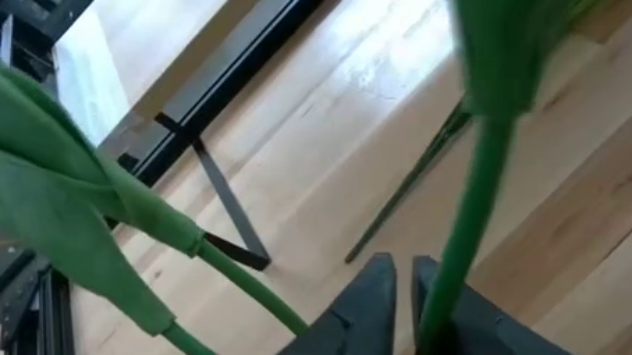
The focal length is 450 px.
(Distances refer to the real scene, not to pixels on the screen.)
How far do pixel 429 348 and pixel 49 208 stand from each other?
0.079 metres

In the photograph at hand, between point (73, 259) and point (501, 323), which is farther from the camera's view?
point (73, 259)

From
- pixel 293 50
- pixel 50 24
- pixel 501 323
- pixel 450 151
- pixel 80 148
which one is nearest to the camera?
pixel 501 323

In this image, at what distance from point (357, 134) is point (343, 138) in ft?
0.042

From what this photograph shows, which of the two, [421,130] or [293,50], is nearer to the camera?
[421,130]

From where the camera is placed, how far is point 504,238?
234mm

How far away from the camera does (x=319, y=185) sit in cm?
34.2

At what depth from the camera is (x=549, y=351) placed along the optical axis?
0.061m

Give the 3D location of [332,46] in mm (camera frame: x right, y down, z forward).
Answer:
(16, -119, 417)

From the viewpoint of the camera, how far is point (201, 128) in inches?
19.04

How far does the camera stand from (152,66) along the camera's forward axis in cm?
24.2

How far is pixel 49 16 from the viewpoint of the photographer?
272.0cm

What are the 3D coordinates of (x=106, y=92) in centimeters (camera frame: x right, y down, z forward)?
(-11.3, -4.6, 26.2)

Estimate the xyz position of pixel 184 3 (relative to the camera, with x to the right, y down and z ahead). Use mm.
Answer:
(-70, -94, 258)

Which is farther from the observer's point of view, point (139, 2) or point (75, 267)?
point (139, 2)

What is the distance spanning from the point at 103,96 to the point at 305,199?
149 mm

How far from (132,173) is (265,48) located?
191 mm

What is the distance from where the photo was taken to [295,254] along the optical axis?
324 millimetres

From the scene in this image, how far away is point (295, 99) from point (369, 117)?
0.094 metres

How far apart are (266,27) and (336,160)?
196mm

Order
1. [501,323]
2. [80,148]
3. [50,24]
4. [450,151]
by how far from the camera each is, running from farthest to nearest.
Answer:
[50,24] → [450,151] → [80,148] → [501,323]

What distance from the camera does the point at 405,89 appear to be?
0.334m

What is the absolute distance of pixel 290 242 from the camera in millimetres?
332
